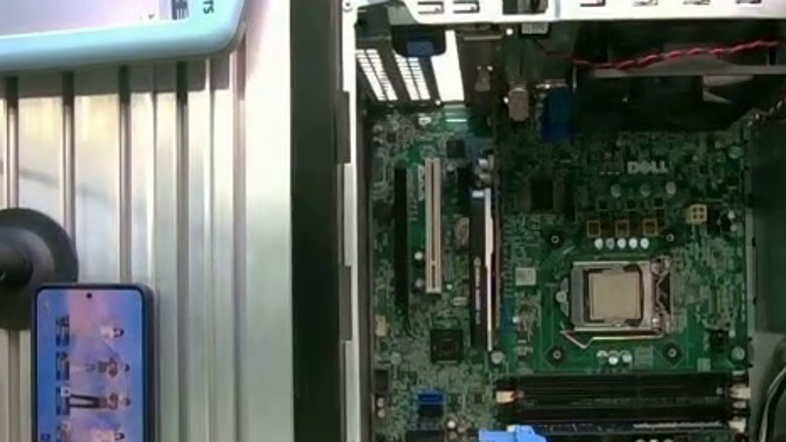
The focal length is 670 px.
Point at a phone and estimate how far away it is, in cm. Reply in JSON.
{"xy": [93, 409], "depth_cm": 44.4}
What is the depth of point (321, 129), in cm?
28.0
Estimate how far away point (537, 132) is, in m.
0.436
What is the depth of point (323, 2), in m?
0.281
